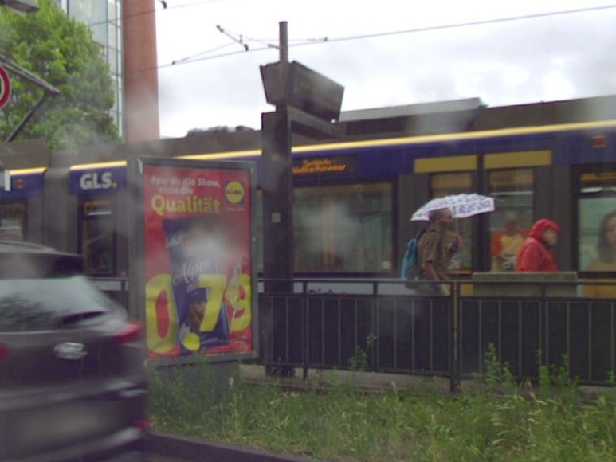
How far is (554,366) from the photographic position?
7248 millimetres

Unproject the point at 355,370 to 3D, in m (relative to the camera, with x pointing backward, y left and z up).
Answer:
(-7.75, -0.43, -1.30)

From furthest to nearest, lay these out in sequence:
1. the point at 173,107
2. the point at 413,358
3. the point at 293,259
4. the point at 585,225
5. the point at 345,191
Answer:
1. the point at 345,191
2. the point at 585,225
3. the point at 293,259
4. the point at 413,358
5. the point at 173,107

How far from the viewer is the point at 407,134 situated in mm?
10574

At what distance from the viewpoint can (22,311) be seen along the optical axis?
8.96 feet

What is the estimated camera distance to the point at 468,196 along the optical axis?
8.24 m

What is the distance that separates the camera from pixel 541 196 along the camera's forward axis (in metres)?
9.85

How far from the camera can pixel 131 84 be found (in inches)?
279

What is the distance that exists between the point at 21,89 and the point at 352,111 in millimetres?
4387

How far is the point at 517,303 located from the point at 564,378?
1.15 m

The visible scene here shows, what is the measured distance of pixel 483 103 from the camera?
10.0 meters

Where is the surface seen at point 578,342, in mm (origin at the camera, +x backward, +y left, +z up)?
(-7243, -2231, -920)

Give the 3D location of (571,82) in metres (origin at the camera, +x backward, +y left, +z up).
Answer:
(-9.82, -2.91, 1.63)

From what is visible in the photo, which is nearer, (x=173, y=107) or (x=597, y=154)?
(x=173, y=107)

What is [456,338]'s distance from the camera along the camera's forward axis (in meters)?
7.50

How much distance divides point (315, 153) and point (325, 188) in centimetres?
46

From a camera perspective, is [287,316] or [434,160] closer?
[287,316]

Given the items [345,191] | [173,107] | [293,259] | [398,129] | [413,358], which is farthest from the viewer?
[345,191]

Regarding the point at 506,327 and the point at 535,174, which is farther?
the point at 535,174

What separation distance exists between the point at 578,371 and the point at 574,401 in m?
0.57

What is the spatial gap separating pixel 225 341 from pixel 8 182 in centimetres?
555

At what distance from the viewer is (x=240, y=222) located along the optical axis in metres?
7.61

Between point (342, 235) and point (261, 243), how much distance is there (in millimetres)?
2976
